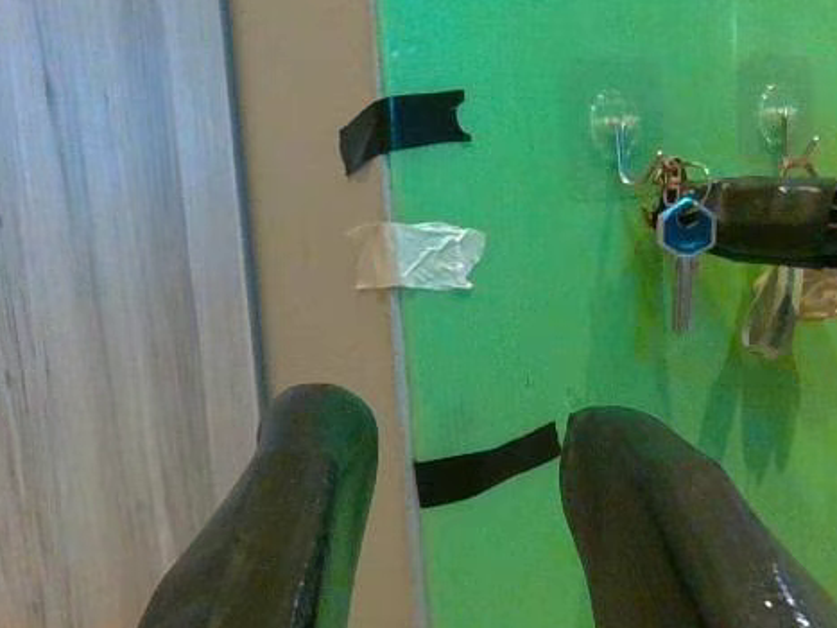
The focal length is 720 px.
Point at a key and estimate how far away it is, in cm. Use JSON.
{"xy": [685, 225], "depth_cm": 24.4}
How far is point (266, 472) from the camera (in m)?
0.075
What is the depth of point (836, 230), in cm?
23.3
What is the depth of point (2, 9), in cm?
28.9
